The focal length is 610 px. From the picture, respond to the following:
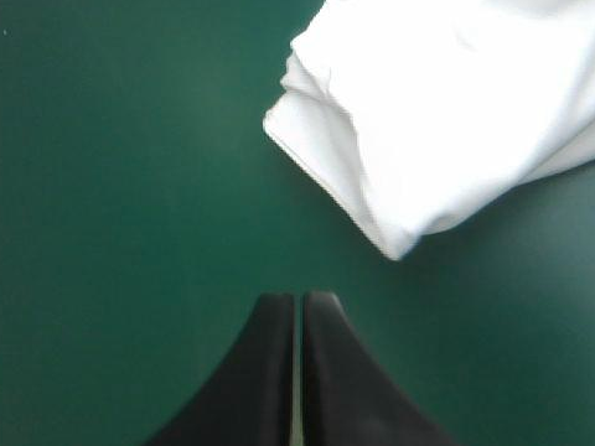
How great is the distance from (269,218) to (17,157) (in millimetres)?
237

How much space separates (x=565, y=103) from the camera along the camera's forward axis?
0.29 meters

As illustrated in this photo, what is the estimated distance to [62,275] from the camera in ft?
1.53

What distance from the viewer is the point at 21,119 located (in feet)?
1.66

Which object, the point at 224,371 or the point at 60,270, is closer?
the point at 224,371

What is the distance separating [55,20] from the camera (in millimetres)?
507

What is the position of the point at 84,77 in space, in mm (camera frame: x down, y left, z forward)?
(-117, 170, 485)

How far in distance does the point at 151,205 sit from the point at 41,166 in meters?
0.11

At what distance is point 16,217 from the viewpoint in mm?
494

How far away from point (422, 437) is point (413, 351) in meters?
0.30

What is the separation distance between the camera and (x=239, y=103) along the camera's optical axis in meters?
0.42

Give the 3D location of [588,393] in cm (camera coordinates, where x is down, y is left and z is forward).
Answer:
(8.6, -14.8, 32.4)

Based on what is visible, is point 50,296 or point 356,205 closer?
point 356,205

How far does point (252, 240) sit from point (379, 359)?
0.11 meters

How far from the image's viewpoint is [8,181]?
0.50 meters

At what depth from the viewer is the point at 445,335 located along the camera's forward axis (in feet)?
1.16

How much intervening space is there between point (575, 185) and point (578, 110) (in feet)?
0.18

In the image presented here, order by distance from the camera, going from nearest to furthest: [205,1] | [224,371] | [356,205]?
1. [224,371]
2. [356,205]
3. [205,1]

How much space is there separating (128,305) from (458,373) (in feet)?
0.75

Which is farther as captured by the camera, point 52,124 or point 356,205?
point 52,124

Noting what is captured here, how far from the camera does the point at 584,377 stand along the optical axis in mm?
325

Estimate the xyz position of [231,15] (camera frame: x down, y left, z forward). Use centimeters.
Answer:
(-15.2, 4.8, 43.8)

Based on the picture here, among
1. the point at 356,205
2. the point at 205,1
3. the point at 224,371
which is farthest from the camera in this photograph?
the point at 205,1
